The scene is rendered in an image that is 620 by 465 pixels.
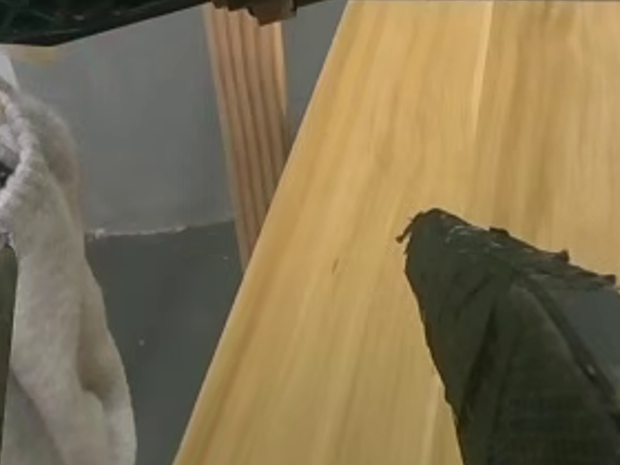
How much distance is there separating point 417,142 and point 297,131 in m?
0.088

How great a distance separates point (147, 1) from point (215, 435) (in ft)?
0.820

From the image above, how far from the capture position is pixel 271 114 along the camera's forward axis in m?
0.553

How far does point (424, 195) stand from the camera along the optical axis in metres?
0.466

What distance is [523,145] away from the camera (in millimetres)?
484

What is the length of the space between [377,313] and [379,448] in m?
0.070

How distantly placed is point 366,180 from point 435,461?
0.544 feet

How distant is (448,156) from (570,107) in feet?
0.245

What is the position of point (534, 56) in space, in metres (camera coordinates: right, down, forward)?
(0.129, -0.103, 0.537)

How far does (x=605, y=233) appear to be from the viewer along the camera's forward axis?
441mm

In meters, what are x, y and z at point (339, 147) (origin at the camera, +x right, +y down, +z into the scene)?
(0.015, -0.048, 0.502)

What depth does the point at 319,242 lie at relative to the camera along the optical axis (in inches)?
17.97

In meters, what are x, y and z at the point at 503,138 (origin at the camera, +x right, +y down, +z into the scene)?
(0.101, -0.050, 0.488)

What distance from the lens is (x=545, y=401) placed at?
0.249 feet

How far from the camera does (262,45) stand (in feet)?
1.828

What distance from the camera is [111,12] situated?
17.1cm

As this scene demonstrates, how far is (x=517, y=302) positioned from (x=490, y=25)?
1.682 ft

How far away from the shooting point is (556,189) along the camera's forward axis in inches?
18.12
